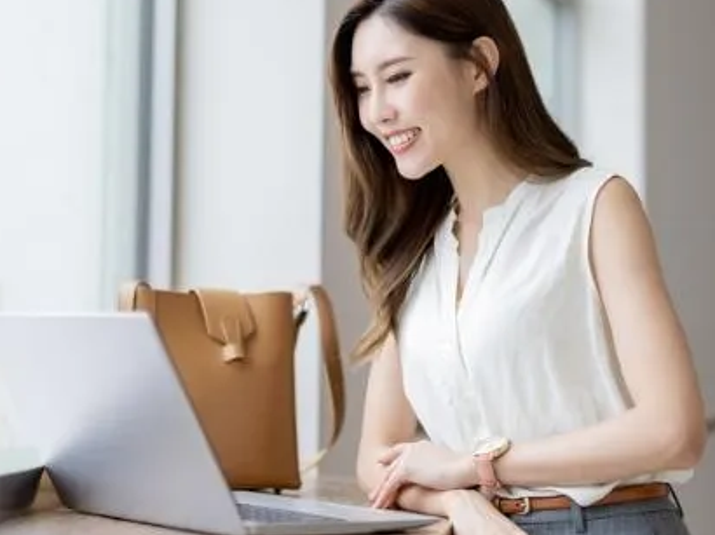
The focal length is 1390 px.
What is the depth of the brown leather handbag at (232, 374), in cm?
154.4
